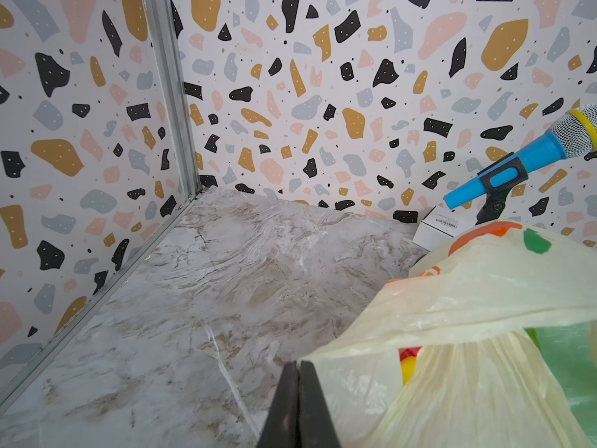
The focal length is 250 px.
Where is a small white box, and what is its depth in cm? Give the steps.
Pixel: (444, 223)
Opposite edges: (413, 240), (461, 212)
Size in pixels = sqrt((461 - 413)**2 + (240 - 212)**2) = 56 px
True size ~ 12.4 cm
Distance = focal length * true size / size in pixels = 250 * 12.4 / 56 = 55.4 cm
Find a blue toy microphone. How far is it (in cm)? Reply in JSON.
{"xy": [576, 136], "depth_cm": 27.7}
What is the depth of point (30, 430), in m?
0.25
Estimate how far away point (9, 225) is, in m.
0.29
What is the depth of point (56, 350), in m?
0.32
